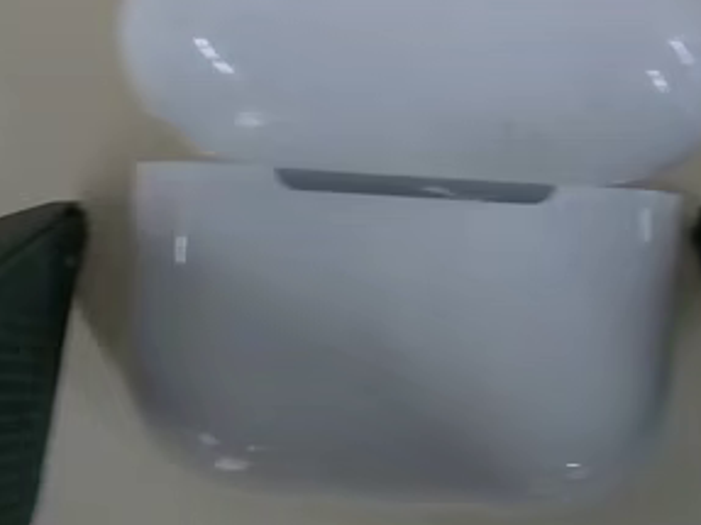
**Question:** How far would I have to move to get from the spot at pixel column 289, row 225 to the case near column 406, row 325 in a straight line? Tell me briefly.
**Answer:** Somewhere around 13 millimeters.

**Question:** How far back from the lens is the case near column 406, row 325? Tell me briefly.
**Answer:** It's 84 millimeters away.

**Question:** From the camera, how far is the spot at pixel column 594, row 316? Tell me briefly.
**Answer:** Roughly 86 millimeters from the viewpoint.

